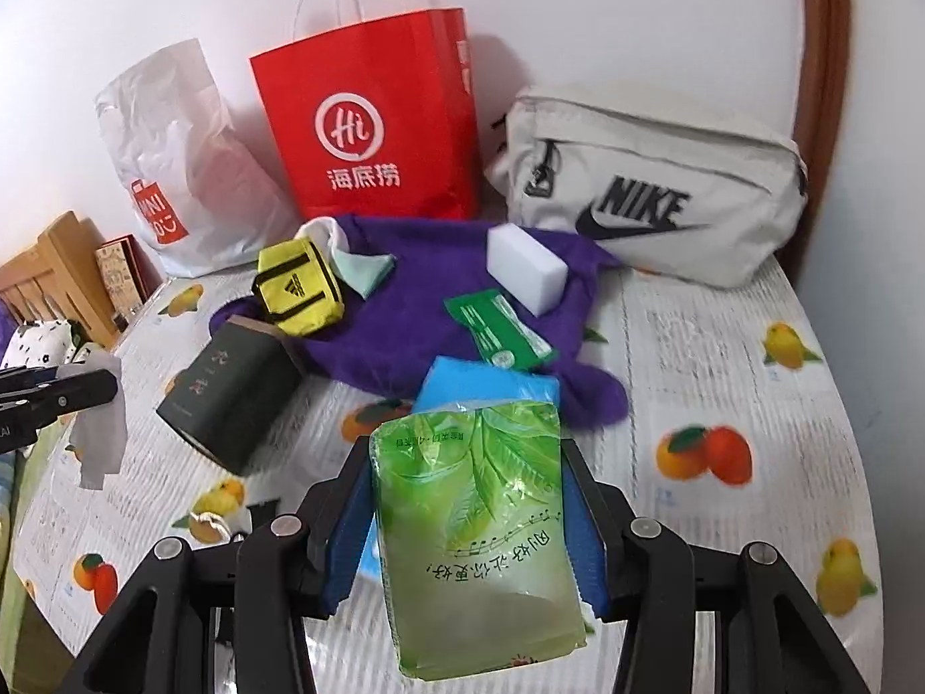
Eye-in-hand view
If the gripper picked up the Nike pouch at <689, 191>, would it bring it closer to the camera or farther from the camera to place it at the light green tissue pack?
Closer

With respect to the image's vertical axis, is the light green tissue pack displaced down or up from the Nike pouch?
Down

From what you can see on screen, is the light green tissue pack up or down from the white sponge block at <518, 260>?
Down

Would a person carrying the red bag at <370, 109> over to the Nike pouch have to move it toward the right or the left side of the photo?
Right

